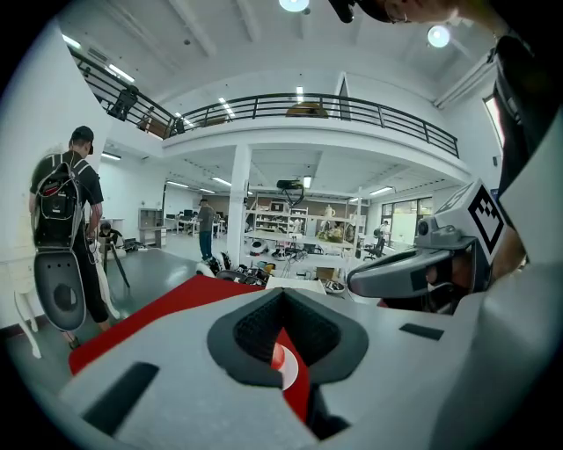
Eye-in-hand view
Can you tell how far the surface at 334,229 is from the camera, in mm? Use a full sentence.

The range from the camera to the surface at 334,229 is 2130 mm.

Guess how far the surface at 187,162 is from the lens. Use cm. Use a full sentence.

The distance from the camera to the surface at 187,162 is 343.7 cm.

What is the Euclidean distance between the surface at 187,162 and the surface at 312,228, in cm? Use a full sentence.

In the real scene, the surface at 187,162 and the surface at 312,228 are separated by 619.6 cm, point to point.

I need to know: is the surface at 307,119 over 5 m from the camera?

No

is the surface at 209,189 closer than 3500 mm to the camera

No

